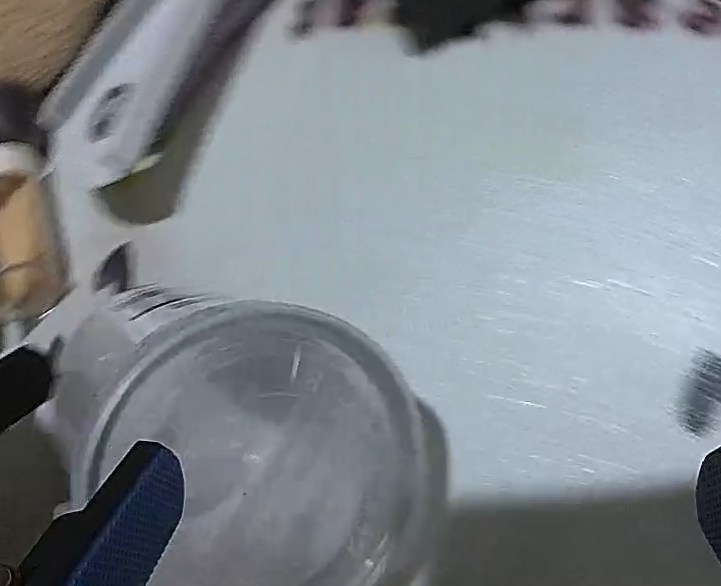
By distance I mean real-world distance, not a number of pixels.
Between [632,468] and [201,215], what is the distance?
0.644ft

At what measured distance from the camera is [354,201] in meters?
0.229

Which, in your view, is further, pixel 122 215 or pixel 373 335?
pixel 122 215

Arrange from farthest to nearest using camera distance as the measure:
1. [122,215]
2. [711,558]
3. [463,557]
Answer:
[122,215]
[463,557]
[711,558]

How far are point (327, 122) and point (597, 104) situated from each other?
10.6cm

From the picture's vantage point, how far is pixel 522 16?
8.47 inches

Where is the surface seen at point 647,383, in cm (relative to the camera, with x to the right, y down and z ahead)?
(8.7, 2.8, 17.2)

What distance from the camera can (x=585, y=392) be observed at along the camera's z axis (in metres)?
0.180

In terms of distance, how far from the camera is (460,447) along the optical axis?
0.193 meters

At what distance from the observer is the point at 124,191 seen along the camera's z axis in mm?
285

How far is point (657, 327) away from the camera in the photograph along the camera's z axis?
174 mm

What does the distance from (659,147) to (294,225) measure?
13.8 cm

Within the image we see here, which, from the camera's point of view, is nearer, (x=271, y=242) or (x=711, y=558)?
(x=711, y=558)

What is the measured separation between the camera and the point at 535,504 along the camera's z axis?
17.9 centimetres

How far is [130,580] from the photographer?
0.095 meters

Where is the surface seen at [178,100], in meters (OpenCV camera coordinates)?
(-0.087, -0.088, 0.270)

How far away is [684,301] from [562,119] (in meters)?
0.076

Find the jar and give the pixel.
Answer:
[256, 476]
